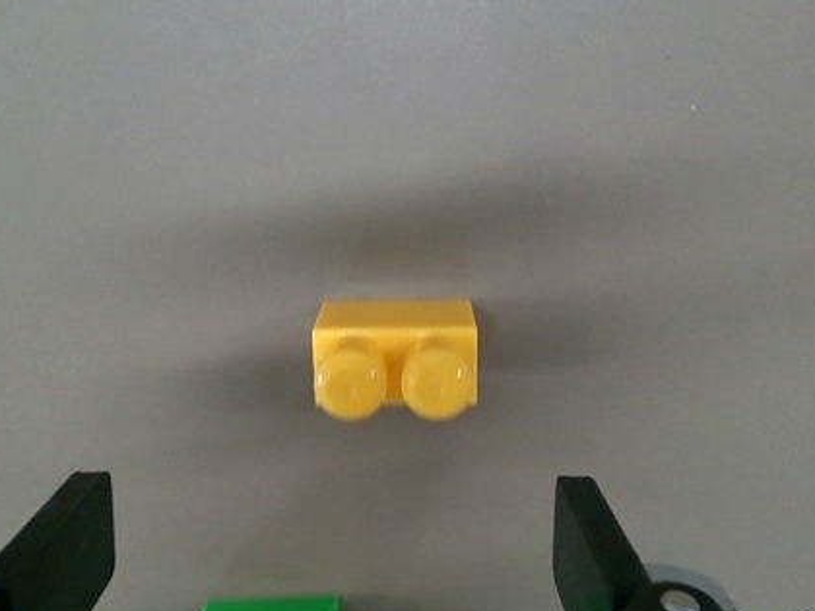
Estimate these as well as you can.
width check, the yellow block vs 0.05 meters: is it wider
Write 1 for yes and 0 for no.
1
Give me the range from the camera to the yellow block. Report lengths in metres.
0.280
